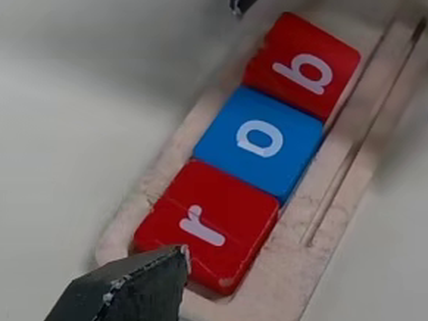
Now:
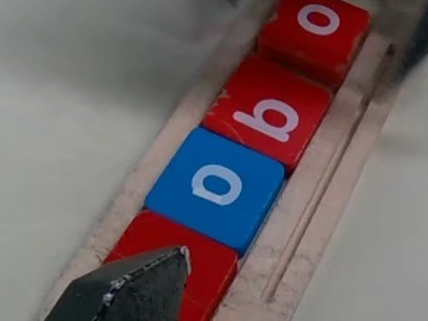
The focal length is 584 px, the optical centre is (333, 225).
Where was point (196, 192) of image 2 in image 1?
[240, 144]
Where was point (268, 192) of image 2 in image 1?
[307, 146]
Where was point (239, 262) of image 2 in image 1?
[279, 210]
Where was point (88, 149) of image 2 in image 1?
[140, 105]
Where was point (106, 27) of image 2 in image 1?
out of view
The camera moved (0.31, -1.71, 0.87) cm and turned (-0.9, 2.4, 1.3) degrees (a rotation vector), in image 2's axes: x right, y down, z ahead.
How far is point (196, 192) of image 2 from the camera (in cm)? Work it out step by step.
Match in image 1: (240, 144)
Lens distortion: small
With the camera's turn undone = (240, 144) rotated by (0.9, -2.4, -1.3) degrees = (213, 136)
Shift in y = 136 - 192 = -56 px
Pixels from centre = 136 - 225 = -89 px
Depth = (focal length × move down - pixels from centre × move ahead) / shift = (584 × (-1.71) - (-89) × 0.87) / (-56) = (-998.64 - (-77.43)) / (-56) = -921.21 / (-56) = 16.5 cm
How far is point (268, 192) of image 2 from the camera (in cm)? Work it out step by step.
Match in image 1: (307, 146)
Lens distortion: small
With the camera's turn undone = (307, 146) rotated by (0.9, -2.4, -1.3) degrees = (280, 137)
Shift in y = 137 - 192 = -55 px
Pixels from centre = 137 - 225 = -88 px
Depth = (focal length × move down - pixels from centre × move ahead) / shift = (584 × (-1.71) - (-88) × 0.87) / (-55) = (-998.64 - (-76.56)) / (-55) = -922.08 / (-55) = 16.8 cm
